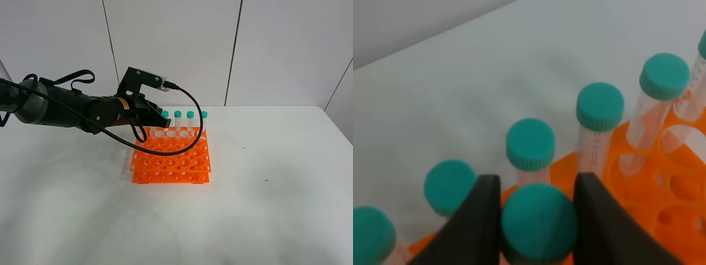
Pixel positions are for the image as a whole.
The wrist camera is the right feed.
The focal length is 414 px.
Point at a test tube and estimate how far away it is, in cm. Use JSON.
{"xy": [538, 219], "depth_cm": 10.4}
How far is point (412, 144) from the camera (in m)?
0.30
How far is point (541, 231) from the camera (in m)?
0.10
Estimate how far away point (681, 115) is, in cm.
24.8
